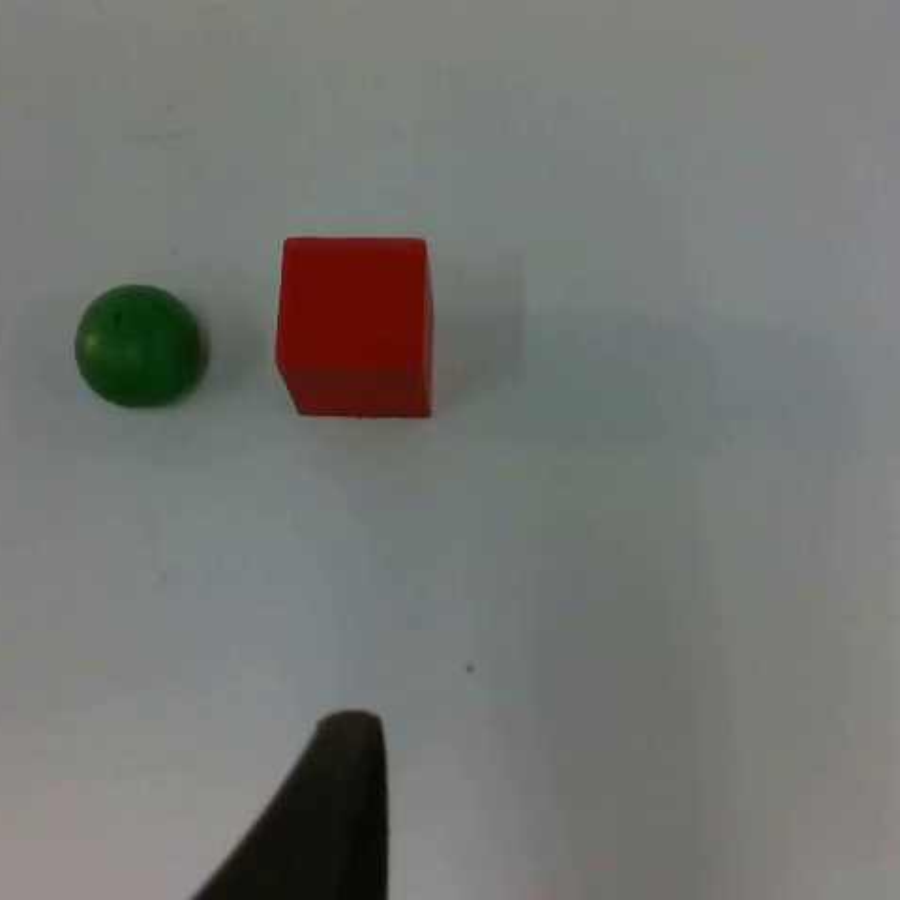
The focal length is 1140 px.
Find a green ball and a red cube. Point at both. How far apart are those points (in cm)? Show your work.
Green ball: at (139, 345), depth ≈ 38.8 cm
Red cube: at (357, 325), depth ≈ 36.8 cm
Offset across the image ≈ 7.5 cm
Depth offset = 38.8 − 36.8 = 2.0 cm
Distance = √(offset across the image² + depth offset²) = √(7.5² + 2.0²) = 7.8 cm
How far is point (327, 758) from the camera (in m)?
0.105
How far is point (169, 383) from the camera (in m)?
0.397
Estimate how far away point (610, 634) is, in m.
0.383
